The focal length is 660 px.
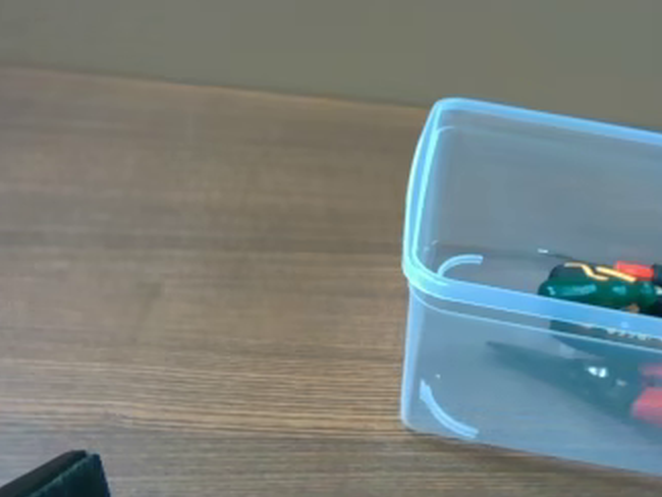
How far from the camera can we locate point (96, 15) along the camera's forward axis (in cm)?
58.9

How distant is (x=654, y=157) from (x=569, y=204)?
0.057 meters

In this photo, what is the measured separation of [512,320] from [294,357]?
5.23 inches

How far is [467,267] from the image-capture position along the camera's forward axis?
40.6 centimetres

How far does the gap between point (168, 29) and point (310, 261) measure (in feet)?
0.975

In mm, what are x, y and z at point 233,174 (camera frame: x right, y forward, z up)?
(-67, 485, 53)

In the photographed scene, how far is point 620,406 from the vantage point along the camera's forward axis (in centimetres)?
26.4

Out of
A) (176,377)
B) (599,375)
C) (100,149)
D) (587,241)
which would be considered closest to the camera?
(599,375)

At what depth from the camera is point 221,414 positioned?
0.308 meters

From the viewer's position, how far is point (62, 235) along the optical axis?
412mm

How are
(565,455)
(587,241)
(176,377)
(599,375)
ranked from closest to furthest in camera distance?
(599,375), (565,455), (176,377), (587,241)

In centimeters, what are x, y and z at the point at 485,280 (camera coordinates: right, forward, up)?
(9.6, 39.8, -1.9)

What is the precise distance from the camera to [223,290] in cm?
38.0

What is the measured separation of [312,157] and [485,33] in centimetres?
20.2

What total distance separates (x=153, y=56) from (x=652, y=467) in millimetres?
514

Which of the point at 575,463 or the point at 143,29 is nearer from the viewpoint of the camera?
the point at 575,463

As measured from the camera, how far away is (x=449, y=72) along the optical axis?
0.598 m

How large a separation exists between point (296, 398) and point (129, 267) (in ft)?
0.441

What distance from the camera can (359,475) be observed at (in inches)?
11.15

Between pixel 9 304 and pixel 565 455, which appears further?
pixel 9 304

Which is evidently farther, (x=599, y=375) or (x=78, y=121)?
(x=78, y=121)

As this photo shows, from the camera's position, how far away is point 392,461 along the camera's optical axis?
28.9 cm

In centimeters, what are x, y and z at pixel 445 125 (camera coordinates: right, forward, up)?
(6.4, 36.6, 6.9)
